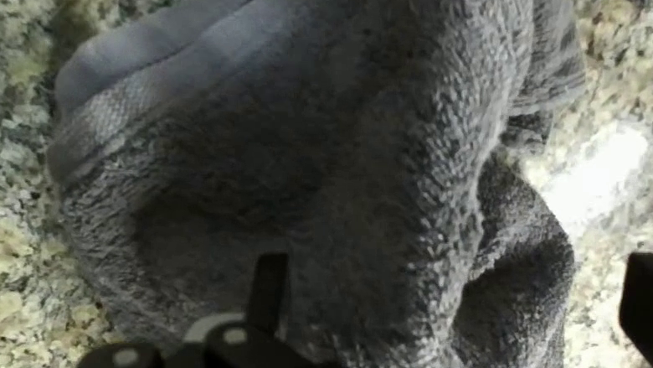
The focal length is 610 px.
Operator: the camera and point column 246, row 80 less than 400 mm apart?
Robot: Yes
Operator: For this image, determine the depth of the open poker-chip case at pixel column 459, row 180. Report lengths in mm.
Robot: No open poker-chip case in this image
